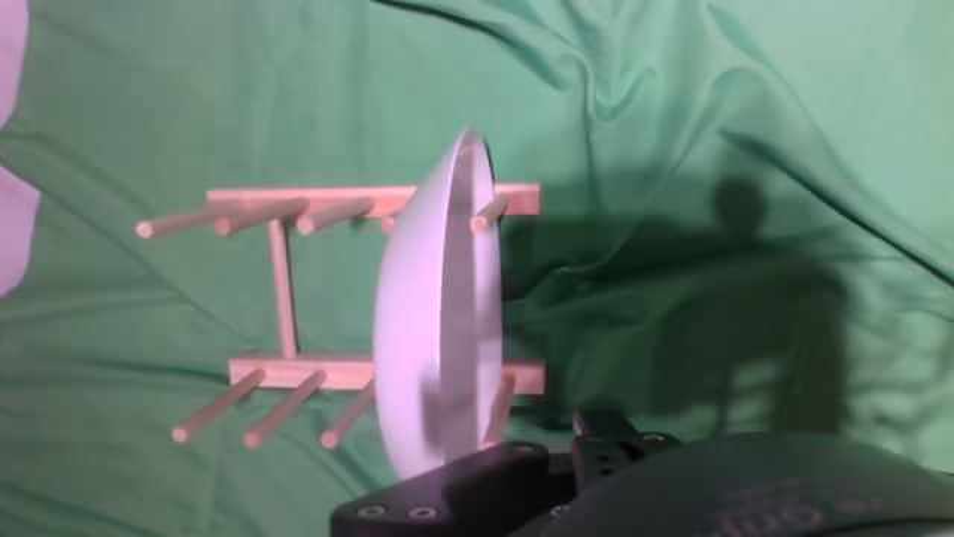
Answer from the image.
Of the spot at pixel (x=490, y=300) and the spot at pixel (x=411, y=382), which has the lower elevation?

The spot at pixel (x=490, y=300)

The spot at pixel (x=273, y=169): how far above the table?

Around 0.0 inches

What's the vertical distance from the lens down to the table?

Around 16.1 inches

